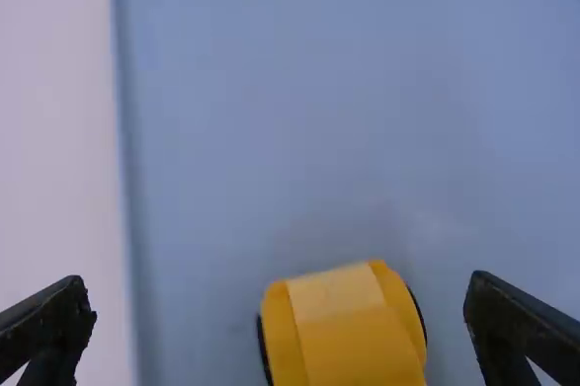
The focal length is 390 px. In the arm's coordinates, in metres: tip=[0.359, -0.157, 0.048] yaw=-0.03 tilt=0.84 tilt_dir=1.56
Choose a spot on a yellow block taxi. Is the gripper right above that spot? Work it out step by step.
Yellow block taxi: pixel (354, 332)
Where the gripper would land: (281, 300)
Error right in the image ≈ 0.024 m
Error up in the image ≈ -0.010 m
Image right, in the arm's axes = (cos(yaw), sin(yaw)) = (cos(-0.03), sin(-0.03)) = (1.000, -0.030)
Image up, in the arm's axes = (-sin(yaw), cos(yaw)) = (0.030, 1.000)
Move = error right × image right + error up × image up = 0.024 × (1.000, -0.030) + (-0.010) × (0.030, 1.000) = (0.024, -0.011) m
Goal = tip + move = (0.359, -0.157) + (0.024, -0.011) = (0.383, -0.168) m
Length of the move = √(0.024² + (-0.011)²) = 0.026 m
Lined up (within 0.02 m)? 0.026 ≥ 0.02, so no
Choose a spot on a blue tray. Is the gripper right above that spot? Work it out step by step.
Blue tray: pixel (244, 100)
Where the gripper would land: (281, 300)
Error right in the image ≈ -0.019 m
Error up in the image ≈ 0.100 m
Image right, in the arm's axes = (cos(yaw), sin(yaw)) = (cos(-0.03), sin(-0.03)) = (1.000, -0.030)
Image up, in the arm's axes = (-sin(yaw), cos(yaw)) = (0.030, 1.000)
Move = error right × image right + error up × image up = -0.019 × (1.000, -0.030) + 0.100 × (0.030, 1.000) = (-0.016, 0.101) m
Goal = tip + move = (0.359, -0.157) + (-0.016, 0.101) = (0.343, -0.056) m
Length of the move = √((-0.016)² + 0.101²) = 0.102 m
Lined up (within 0.02 m)? 0.102 ≥ 0.02, so no
